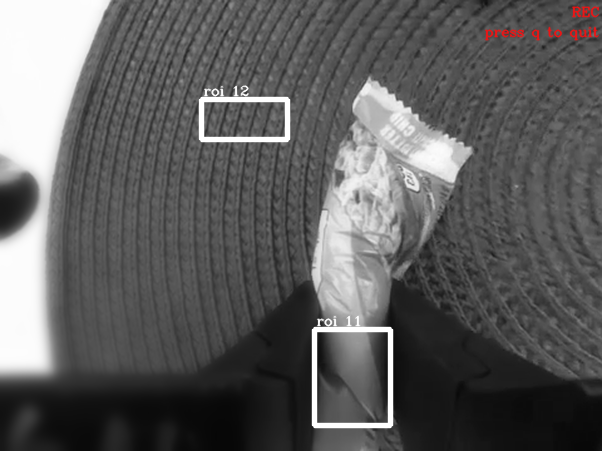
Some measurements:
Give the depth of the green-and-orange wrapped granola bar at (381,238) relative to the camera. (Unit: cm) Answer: around 8.7 cm
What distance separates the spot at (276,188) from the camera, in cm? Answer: around 11.8 cm
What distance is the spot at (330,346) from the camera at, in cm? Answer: around 8.2 cm
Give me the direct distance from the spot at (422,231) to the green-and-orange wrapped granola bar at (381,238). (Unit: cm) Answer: around 1.3 cm
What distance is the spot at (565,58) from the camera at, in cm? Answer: around 10.7 cm
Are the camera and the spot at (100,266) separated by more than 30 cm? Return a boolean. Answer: false
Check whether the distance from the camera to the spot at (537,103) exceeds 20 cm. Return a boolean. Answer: false
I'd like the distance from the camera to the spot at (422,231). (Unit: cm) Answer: around 9.4 cm
